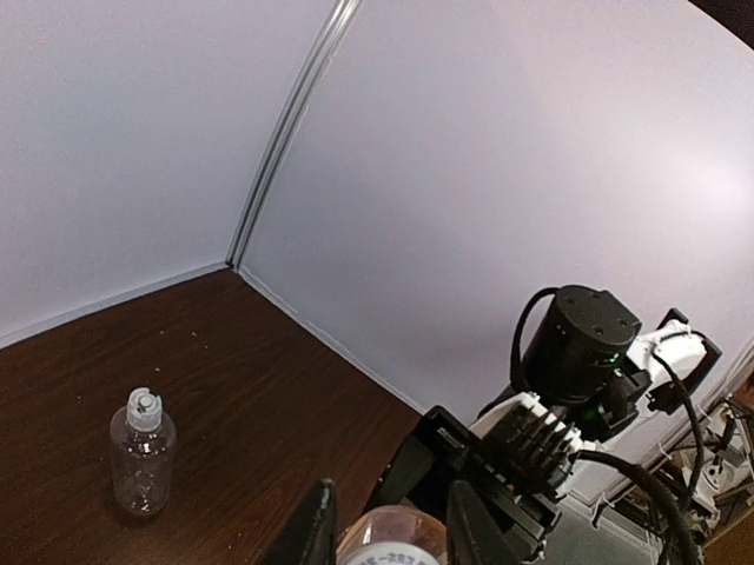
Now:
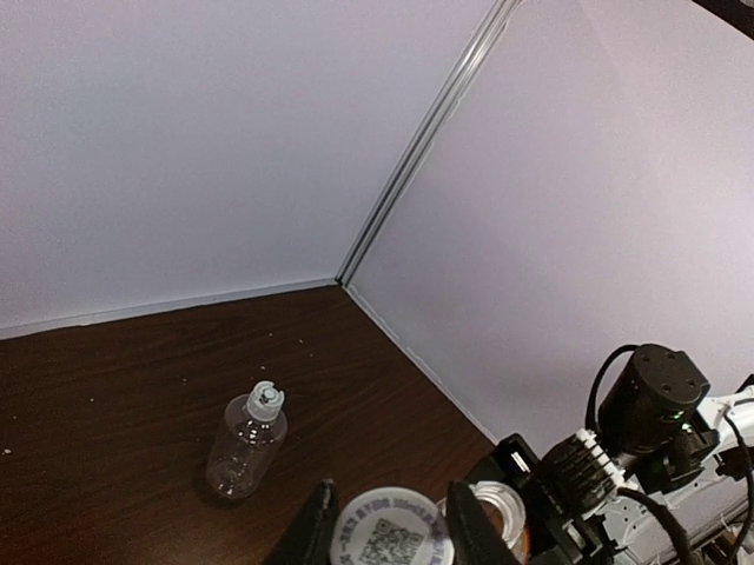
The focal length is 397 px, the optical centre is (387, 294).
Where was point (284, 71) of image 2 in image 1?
[135, 50]
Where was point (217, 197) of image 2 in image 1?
[83, 197]
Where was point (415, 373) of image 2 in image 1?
[319, 347]
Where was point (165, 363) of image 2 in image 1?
[58, 383]
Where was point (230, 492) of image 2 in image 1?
[145, 508]
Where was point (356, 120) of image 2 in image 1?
[221, 92]
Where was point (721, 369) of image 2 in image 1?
[635, 303]
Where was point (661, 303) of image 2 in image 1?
[565, 240]
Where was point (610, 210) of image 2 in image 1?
[500, 151]
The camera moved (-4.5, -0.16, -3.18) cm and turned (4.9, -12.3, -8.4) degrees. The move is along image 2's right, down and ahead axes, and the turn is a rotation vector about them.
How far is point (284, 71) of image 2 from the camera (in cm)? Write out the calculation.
Match in image 1: (135, 50)
Lens distortion: too large to triangulate
Depth ≈ 50.1 cm
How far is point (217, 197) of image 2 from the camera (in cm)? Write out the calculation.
Match in image 1: (83, 197)
Lens distortion: too large to triangulate
Depth ≈ 57.1 cm
